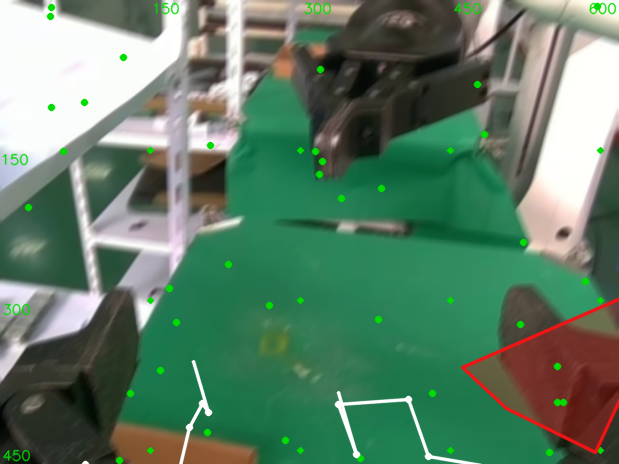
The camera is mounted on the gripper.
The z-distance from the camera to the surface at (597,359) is 12 cm.
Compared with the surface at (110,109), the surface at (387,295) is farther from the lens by 26 cm.
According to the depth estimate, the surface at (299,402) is 61 cm from the camera.
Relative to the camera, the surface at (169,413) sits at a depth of 58 cm.
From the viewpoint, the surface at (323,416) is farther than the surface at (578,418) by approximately 48 cm.
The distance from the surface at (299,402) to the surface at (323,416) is 3 cm.
